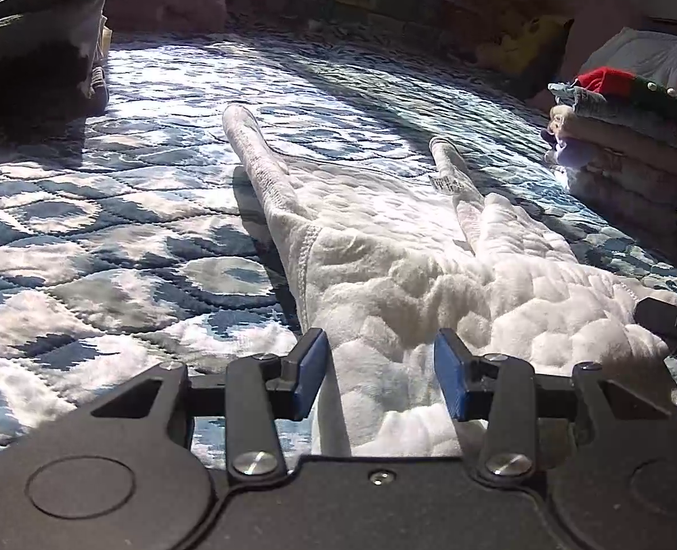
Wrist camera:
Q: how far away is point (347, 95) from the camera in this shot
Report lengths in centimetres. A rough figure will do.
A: 70 cm, roughly.
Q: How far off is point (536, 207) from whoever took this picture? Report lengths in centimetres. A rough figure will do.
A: Somewhere near 45 cm.
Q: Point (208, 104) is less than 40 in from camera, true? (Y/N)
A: Y
